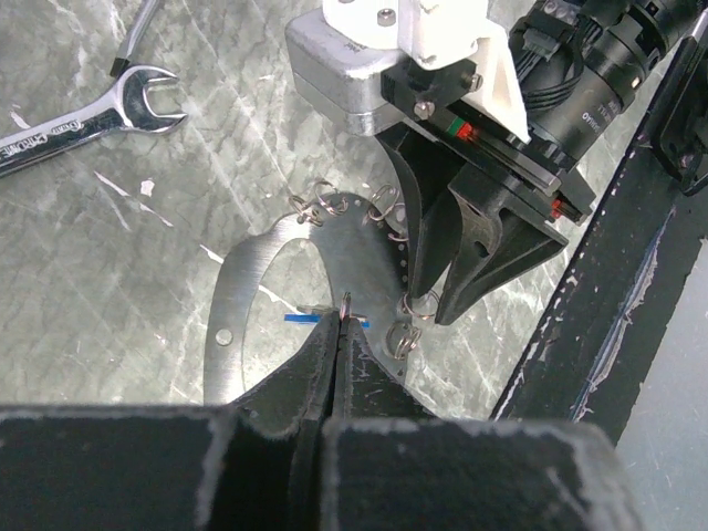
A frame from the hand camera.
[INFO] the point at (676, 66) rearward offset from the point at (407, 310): 10.1 centimeters
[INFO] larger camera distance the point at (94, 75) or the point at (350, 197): the point at (350, 197)
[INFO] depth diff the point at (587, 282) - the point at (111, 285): 12.7 centimeters
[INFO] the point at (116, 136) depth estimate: 23.1 centimeters
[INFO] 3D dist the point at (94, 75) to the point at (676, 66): 43.7 centimeters
